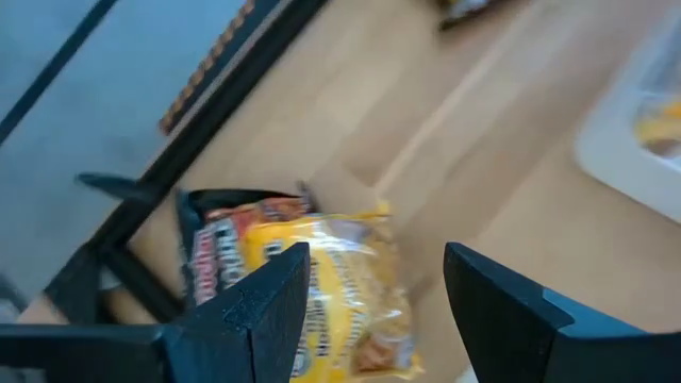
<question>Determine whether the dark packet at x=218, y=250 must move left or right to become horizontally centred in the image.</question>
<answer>right</answer>
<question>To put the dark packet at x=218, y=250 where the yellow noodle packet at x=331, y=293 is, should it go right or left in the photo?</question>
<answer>right</answer>
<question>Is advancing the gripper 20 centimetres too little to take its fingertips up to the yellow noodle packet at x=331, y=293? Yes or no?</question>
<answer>no</answer>
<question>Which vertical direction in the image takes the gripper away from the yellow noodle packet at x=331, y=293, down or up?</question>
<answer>up</answer>
